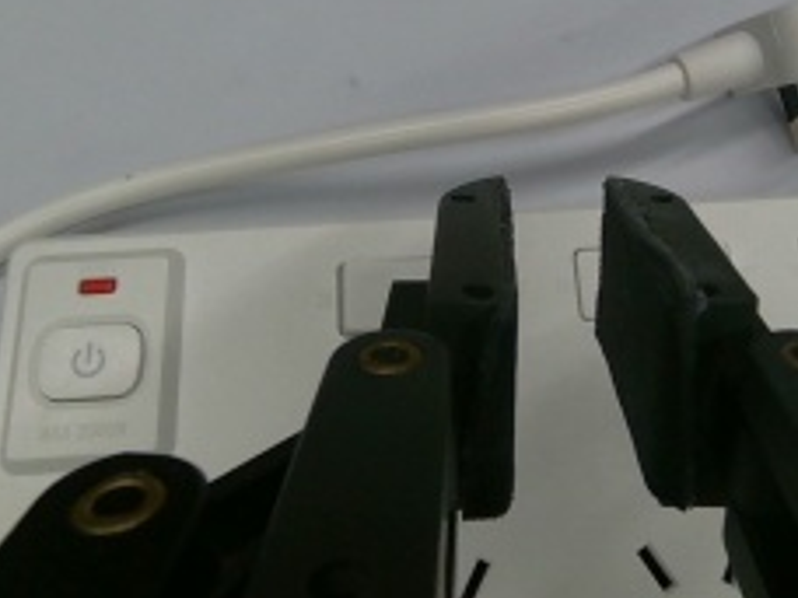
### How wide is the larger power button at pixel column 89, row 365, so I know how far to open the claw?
0.5 inches

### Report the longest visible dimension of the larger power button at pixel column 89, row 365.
0.7 inches

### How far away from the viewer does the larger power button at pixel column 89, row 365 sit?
5.2 inches

